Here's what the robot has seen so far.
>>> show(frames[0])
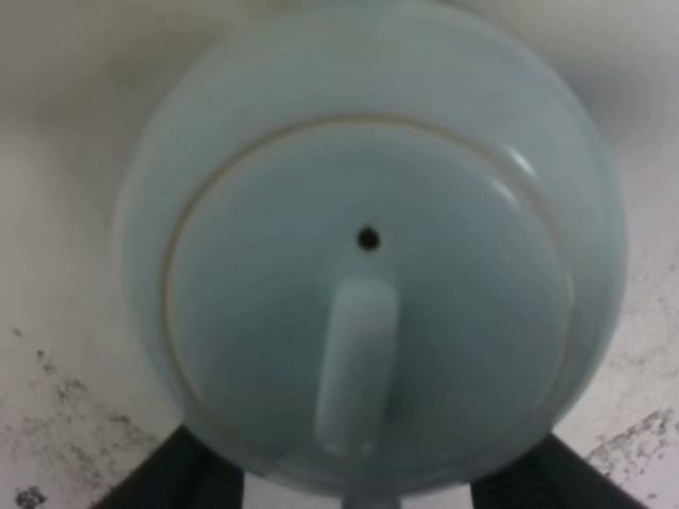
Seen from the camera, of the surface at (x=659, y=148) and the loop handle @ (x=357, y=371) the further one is the surface at (x=659, y=148).
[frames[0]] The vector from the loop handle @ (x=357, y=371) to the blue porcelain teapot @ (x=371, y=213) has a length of 1.3 cm.
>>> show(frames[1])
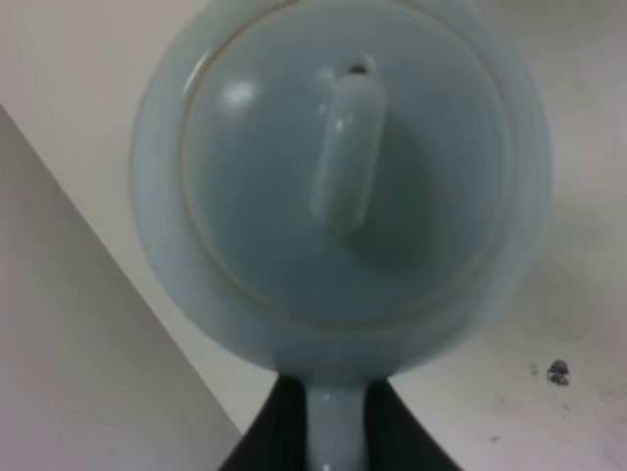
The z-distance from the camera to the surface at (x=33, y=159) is 34.9 cm.
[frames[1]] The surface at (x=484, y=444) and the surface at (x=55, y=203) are 27.1 cm apart.
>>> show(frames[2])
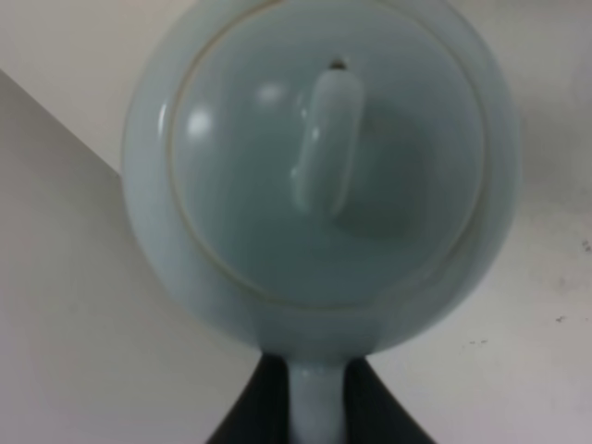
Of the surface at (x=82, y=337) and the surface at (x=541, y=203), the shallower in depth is the surface at (x=541, y=203).
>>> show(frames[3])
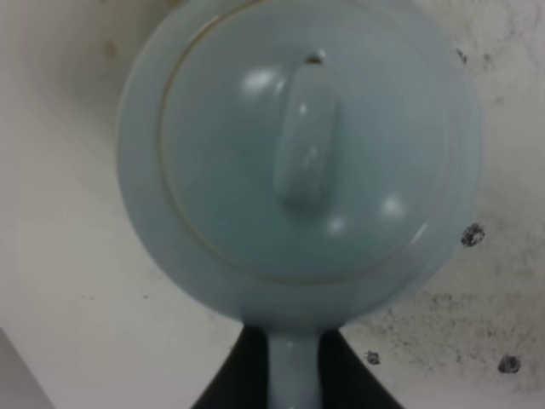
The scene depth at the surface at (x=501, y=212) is 20.3 cm.
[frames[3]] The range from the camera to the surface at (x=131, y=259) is 29.8 cm.
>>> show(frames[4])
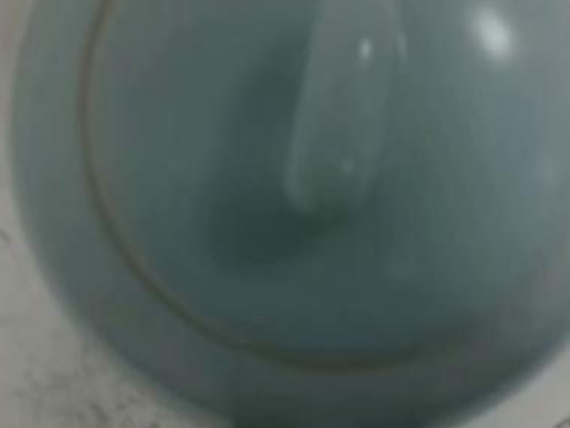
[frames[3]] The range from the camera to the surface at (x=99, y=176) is 27.4 cm.
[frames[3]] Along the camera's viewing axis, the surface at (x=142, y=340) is 33.3 cm out.
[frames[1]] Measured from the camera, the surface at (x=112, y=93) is 28.4 cm away.
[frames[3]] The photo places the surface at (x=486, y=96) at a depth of 18.4 cm.
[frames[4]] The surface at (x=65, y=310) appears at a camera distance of 25.7 cm.
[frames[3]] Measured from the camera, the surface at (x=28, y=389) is 41.1 cm away.
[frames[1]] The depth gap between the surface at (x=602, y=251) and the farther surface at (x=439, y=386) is 6.4 cm.
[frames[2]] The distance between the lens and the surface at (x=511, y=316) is 25.4 cm.
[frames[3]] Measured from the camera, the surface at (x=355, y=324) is 26.0 cm away.
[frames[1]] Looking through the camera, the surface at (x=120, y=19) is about 25.6 cm away.
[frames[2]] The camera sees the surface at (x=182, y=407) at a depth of 38.4 cm.
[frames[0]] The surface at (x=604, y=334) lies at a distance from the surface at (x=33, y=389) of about 14.6 cm.
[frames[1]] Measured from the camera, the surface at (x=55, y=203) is 35.9 cm away.
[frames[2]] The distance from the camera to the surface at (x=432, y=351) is 30.1 cm.
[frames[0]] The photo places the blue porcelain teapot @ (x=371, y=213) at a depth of 5.3 cm.
